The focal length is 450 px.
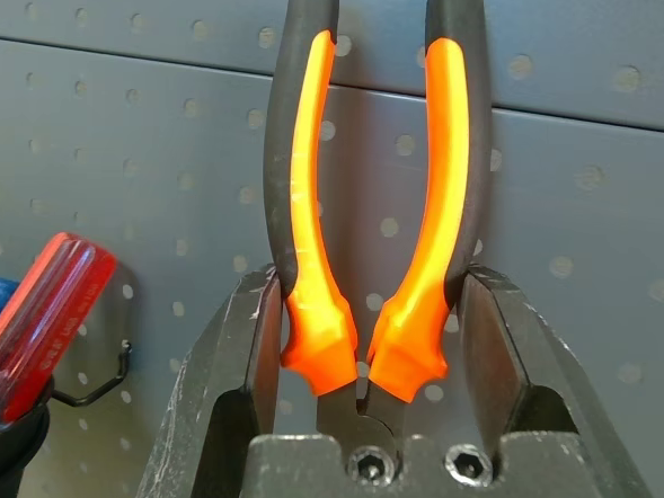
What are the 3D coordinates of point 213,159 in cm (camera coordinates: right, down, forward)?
(-4.2, -3.2, 15.8)

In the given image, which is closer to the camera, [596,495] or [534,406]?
[596,495]

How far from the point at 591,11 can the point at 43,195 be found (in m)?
0.209

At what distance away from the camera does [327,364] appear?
12.3cm

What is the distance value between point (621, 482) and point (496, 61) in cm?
10.5

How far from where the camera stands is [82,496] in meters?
0.217

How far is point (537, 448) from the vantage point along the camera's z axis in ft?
0.221

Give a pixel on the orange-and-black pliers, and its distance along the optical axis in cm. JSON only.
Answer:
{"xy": [445, 196], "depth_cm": 12.3}

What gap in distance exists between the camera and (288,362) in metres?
0.124

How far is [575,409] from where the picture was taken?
0.268 ft

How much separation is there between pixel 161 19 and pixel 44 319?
111 mm

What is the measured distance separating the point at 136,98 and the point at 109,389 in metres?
0.118

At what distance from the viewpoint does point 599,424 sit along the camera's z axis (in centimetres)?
7.9

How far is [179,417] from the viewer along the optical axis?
8.0 cm

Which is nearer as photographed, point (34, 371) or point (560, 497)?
point (560, 497)

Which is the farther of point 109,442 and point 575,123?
point 109,442

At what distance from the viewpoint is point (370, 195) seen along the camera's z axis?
0.143m

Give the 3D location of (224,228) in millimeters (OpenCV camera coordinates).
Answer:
(-39, -7, 161)
